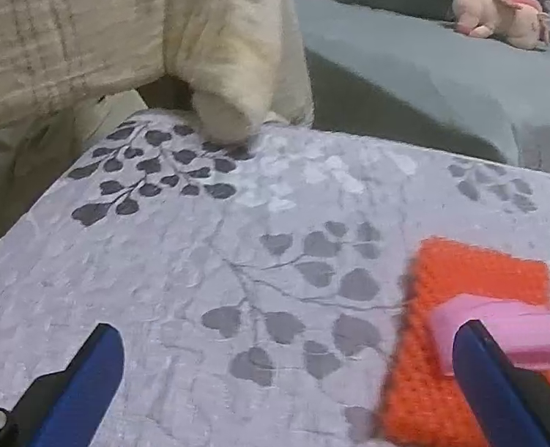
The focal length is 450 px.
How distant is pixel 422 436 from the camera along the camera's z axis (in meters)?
0.18

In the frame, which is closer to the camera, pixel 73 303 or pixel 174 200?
pixel 73 303

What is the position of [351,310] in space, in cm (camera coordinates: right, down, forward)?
(4.5, 5.2, 26.0)

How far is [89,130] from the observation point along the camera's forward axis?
55.57 inches

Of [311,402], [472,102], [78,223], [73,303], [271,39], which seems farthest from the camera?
[472,102]

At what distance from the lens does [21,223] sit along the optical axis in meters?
0.30

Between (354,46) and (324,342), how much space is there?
2.453ft

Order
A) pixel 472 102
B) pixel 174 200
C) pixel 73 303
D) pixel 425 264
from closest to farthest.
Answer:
1. pixel 73 303
2. pixel 425 264
3. pixel 174 200
4. pixel 472 102

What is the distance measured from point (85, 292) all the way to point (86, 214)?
7.9 centimetres

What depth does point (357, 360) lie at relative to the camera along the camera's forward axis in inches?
9.15

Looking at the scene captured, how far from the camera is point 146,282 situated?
0.27 meters

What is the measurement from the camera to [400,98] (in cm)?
71.9

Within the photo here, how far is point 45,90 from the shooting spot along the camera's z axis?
0.37 m

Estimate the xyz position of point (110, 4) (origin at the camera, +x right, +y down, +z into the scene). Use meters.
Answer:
(-0.153, -0.200, 0.359)

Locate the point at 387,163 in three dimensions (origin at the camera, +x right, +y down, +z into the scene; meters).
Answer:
(0.099, -0.053, 0.386)

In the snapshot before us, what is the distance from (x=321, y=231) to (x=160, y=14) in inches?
10.79

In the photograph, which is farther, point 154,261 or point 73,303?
point 154,261

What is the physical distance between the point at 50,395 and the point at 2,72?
1.191 feet

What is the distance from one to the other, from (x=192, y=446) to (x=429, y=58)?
0.81 m

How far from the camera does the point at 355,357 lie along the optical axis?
23.4cm

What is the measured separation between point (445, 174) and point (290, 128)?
0.508 feet

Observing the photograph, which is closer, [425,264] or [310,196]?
[425,264]

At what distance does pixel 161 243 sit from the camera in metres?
0.29
